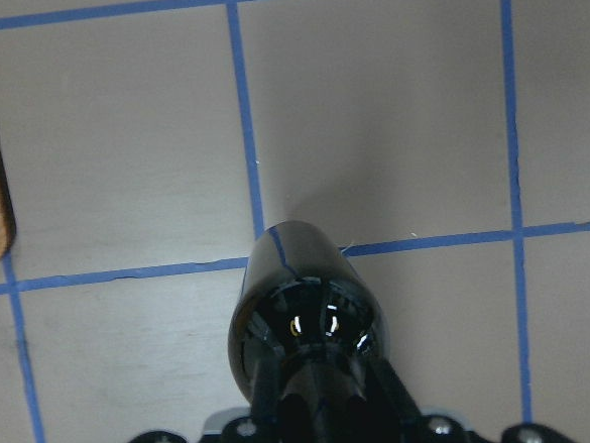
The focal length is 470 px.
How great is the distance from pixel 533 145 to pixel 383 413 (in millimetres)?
365

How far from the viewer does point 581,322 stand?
1.437 feet

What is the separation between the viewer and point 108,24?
15.77 inches

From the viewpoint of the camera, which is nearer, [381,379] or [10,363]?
[381,379]

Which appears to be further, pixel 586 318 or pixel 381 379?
pixel 586 318

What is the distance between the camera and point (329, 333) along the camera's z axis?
172 millimetres

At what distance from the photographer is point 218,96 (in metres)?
0.41

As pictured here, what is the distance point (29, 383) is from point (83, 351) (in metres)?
0.06

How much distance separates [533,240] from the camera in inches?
16.87

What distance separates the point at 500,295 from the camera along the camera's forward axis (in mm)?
434

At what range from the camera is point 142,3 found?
39.9 centimetres

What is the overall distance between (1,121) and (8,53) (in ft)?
0.19

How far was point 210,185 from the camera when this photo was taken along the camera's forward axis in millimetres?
418

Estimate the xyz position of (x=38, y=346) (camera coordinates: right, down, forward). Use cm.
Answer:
(-23.8, 11.6, 43.1)

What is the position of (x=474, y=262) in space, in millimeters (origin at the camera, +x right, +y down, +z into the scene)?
(164, 38, 430)

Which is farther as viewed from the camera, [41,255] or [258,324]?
[41,255]

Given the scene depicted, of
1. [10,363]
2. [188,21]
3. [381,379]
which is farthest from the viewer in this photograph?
[10,363]

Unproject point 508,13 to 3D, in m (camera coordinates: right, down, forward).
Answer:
(0.185, -0.180, 0.406)

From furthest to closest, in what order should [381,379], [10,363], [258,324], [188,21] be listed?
[10,363] → [188,21] → [258,324] → [381,379]

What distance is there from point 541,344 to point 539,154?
17.6 cm

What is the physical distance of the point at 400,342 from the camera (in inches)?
17.20

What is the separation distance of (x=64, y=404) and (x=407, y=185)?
14.94 inches

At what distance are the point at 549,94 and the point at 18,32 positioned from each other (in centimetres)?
46.6
